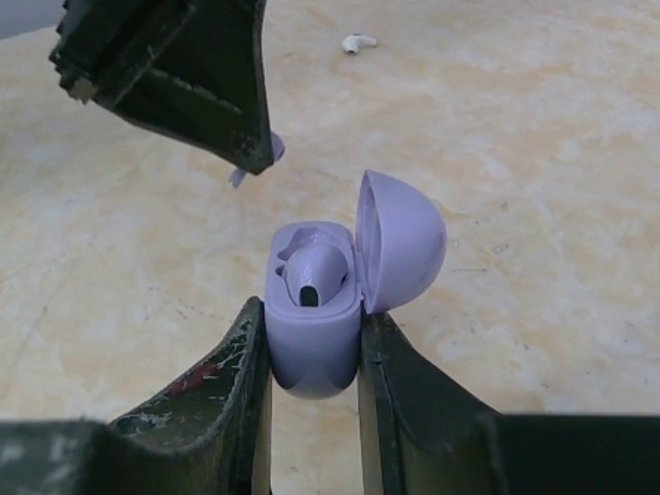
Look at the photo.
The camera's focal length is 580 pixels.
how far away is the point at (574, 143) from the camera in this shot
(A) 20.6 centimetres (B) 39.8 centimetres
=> (B) 39.8 centimetres
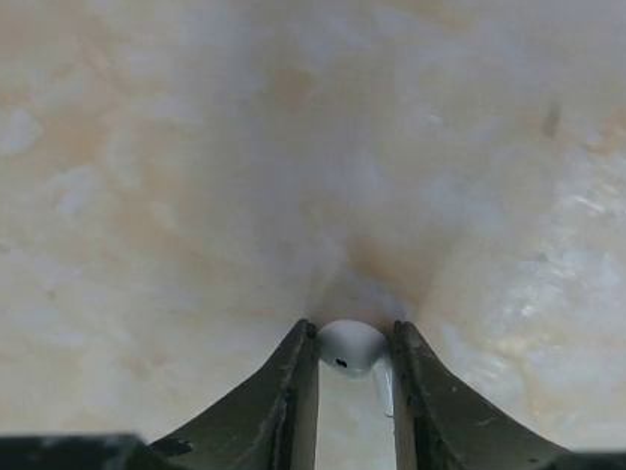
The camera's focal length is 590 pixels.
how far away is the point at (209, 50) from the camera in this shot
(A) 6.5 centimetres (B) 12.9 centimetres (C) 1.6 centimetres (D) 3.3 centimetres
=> (B) 12.9 centimetres
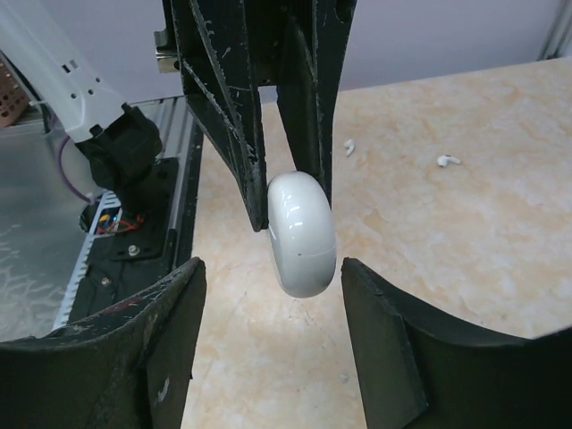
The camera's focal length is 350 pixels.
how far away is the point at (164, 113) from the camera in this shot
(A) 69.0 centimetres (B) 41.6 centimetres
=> (A) 69.0 centimetres
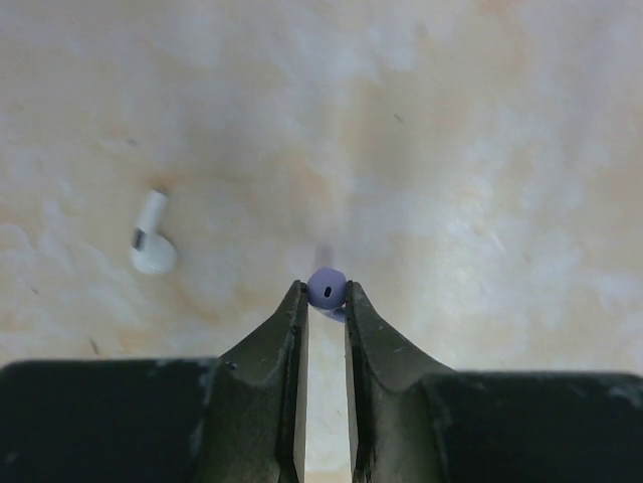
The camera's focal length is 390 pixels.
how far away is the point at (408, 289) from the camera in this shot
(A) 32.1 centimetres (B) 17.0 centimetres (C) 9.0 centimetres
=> (B) 17.0 centimetres
